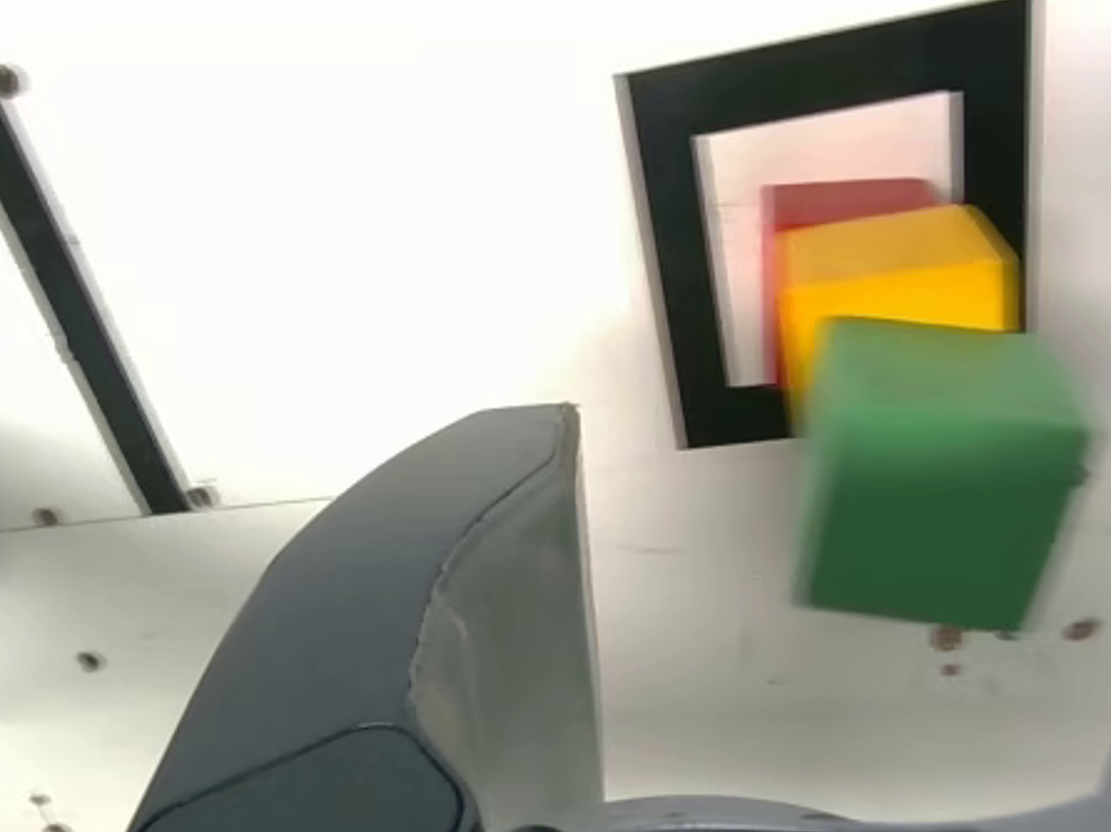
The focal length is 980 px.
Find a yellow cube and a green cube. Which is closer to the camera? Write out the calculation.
Yellow cube: pixel (927, 265), depth: about 17.7 cm
Green cube: pixel (950, 434), depth: about 14.7 cm
Comparison: 14.7 < 17.7
Closer: green cube
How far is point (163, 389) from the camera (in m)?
0.313
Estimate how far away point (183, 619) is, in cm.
36.3
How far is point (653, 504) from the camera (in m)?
0.305
